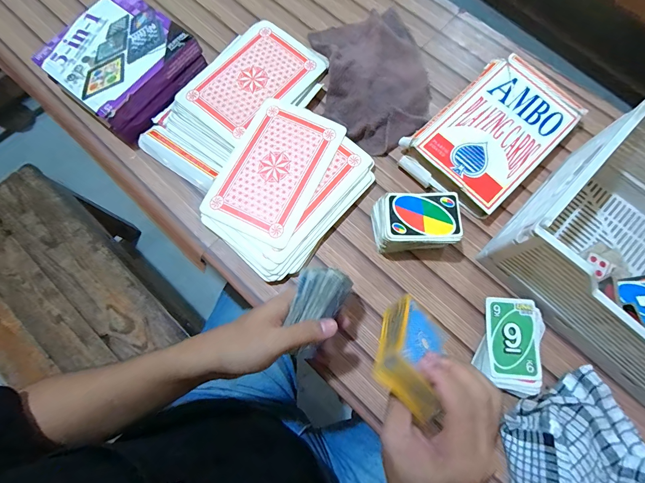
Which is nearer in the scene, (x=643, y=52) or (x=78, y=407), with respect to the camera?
(x=78, y=407)

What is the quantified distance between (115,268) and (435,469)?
28.00 inches

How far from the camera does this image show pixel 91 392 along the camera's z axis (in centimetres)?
32.1

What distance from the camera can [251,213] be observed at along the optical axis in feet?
1.338

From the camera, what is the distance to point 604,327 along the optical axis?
0.323 m

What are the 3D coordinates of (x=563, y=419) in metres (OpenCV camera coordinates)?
(0.245, 0.181, 0.334)

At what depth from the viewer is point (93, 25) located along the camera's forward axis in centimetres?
44.5

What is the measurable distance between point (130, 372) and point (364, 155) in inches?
14.04

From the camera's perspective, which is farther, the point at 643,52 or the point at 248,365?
the point at 643,52

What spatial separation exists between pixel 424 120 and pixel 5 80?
5.117ft

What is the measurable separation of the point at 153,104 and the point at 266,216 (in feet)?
0.721

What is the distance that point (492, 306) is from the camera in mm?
369

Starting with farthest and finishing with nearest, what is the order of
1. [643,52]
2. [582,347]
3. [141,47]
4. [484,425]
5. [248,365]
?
[643,52], [141,47], [582,347], [248,365], [484,425]

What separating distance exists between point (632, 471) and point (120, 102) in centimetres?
70.0

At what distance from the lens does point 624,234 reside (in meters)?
0.412

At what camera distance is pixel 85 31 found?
1.445 ft

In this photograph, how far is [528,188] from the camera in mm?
430

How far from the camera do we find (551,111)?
1.403ft

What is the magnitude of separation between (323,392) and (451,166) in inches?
36.92

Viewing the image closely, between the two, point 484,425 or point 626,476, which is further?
point 626,476

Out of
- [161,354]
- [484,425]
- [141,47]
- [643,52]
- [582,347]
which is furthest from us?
[643,52]

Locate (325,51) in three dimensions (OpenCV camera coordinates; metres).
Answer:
(0.005, -0.276, 0.475)

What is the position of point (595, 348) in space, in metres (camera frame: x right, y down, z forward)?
(0.295, 0.115, 0.354)
